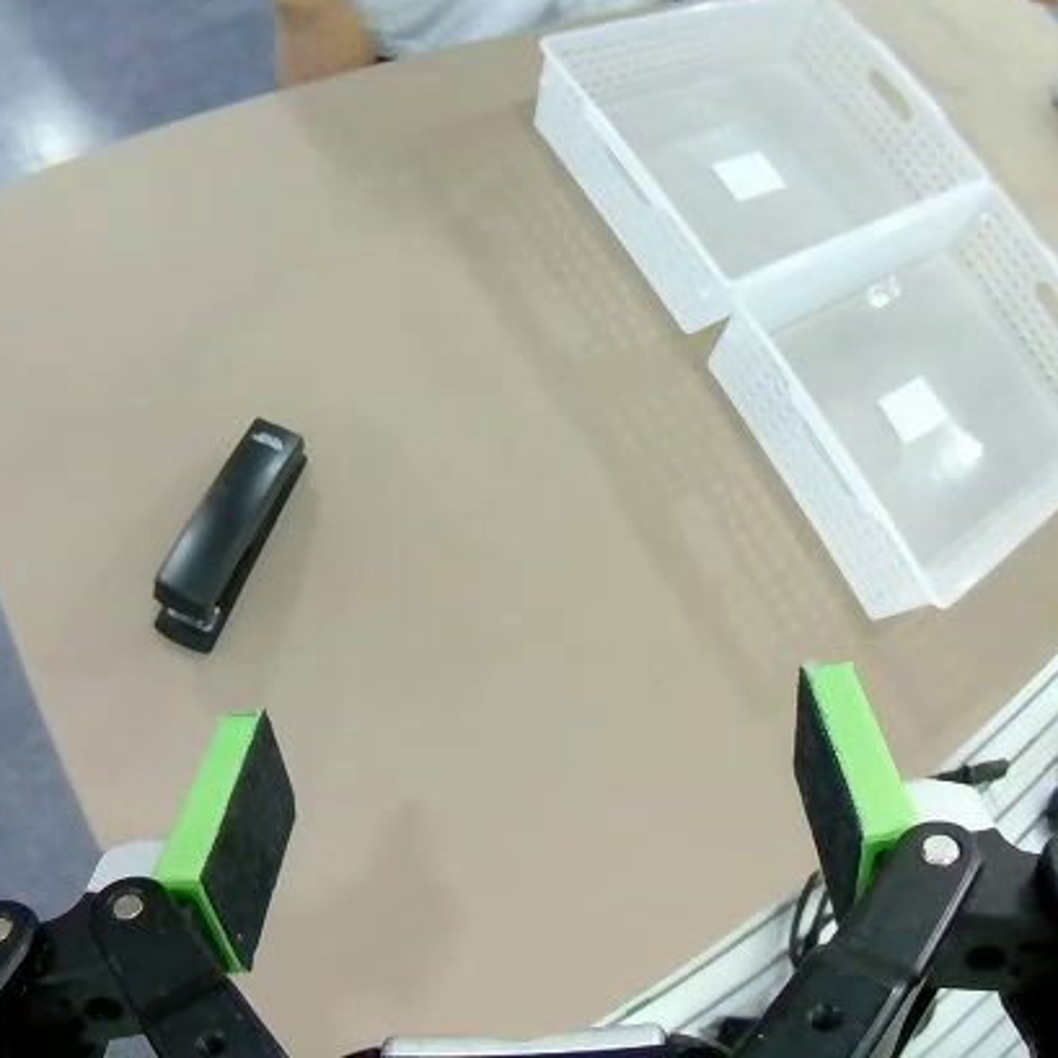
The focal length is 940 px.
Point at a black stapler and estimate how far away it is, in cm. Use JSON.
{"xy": [218, 547], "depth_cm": 43.0}
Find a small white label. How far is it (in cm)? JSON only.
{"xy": [746, 177], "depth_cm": 65.1}
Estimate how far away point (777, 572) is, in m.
0.529
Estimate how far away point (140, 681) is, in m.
0.450
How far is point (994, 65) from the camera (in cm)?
79.4
